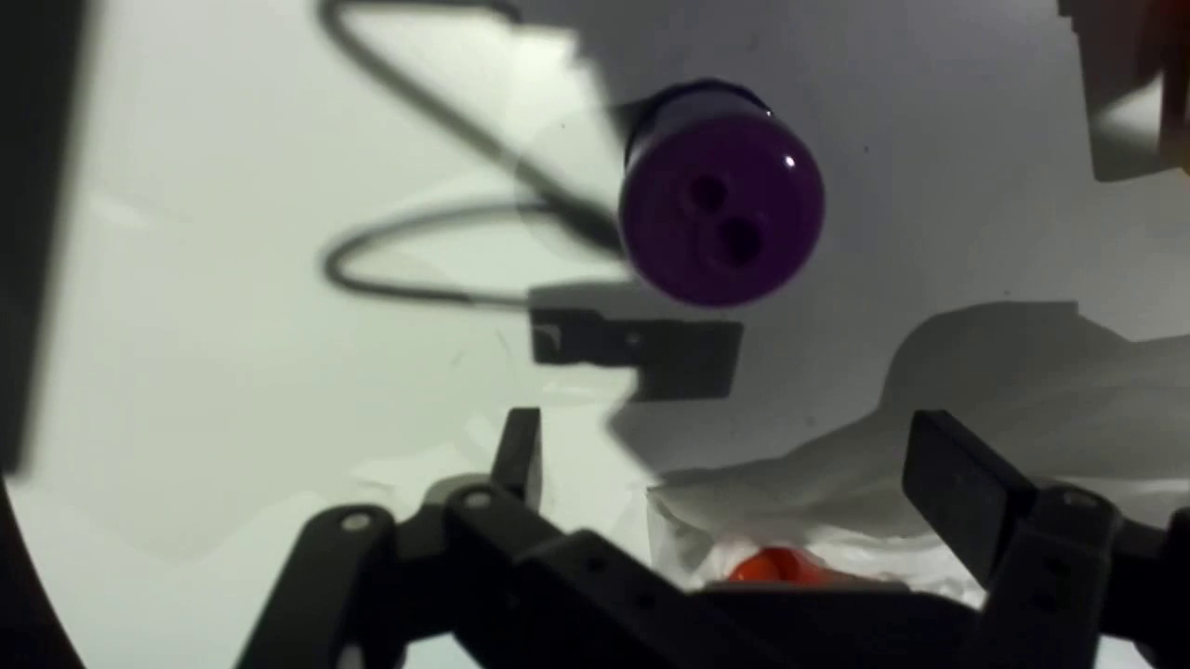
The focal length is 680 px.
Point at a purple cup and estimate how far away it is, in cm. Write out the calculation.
Position in the image: (720, 198)
Edge pixels: (625, 182), (824, 209)
Apparent size = √((824 − 625)² + (209 − 182)²) = 201 px
True size ≈ 4.4 cm
Distance from the camera = focal length × true size / apparent size = 680 × 4.4 / 201 = 14.9 cm
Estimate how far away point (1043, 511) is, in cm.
11.2
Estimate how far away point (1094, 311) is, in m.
0.22
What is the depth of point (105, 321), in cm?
23.8
